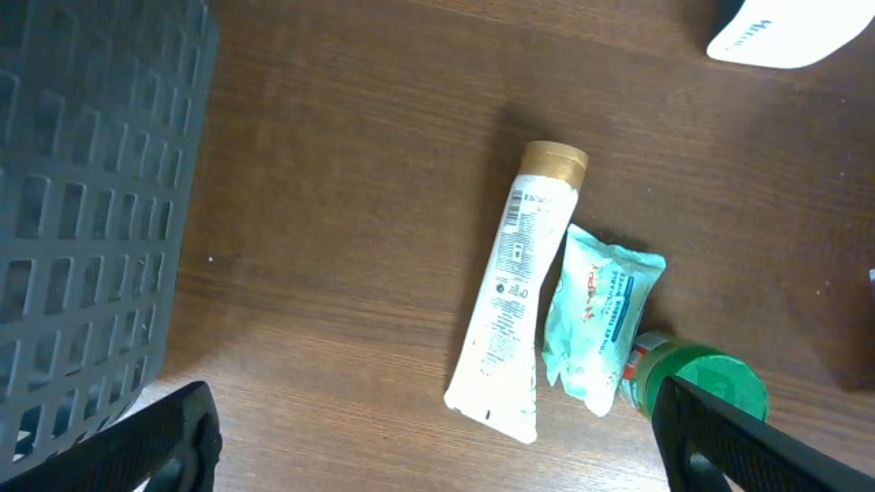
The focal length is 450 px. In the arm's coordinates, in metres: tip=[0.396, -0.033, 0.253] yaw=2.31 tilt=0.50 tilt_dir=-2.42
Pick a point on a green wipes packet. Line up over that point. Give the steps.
Green wipes packet: at (611, 274)
Where the gripper would land: (433, 302)
Gap right in the picture ≈ 0.128 m
Gap up in the picture ≈ 0.025 m
Picture right, in the arm's axes = (cos(yaw), sin(yaw)) = (cos(2.31), sin(2.31)) = (-0.674, 0.739)
Picture up, in the arm's axes = (-sin(yaw), cos(yaw)) = (-0.739, -0.674)
Move = gap right × picture right + gap up × picture up = 0.128 × (-0.674, 0.739) + 0.025 × (-0.739, -0.674) = (-0.105, 0.078) m
Target = tip + move = (0.396, -0.033) + (-0.105, 0.078) = (0.291, 0.045) m
Length of the move = √((-0.105)² + 0.078²) = 0.131 m
Lined up before moving (within 0.02 m)? 0.131 ≥ 0.02, so no
